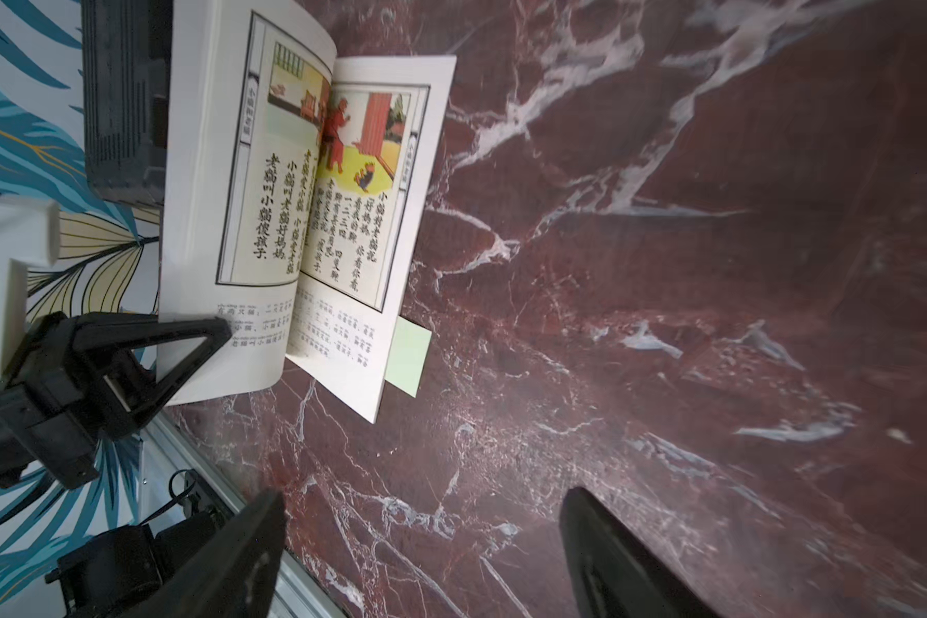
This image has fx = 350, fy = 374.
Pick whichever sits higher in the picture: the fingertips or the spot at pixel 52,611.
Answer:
the fingertips
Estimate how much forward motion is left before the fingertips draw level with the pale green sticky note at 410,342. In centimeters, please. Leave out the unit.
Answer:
16.3
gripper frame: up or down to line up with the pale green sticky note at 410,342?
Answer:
down
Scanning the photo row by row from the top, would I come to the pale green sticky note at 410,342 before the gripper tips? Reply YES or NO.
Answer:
YES
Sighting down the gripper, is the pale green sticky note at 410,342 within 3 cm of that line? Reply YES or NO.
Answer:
NO
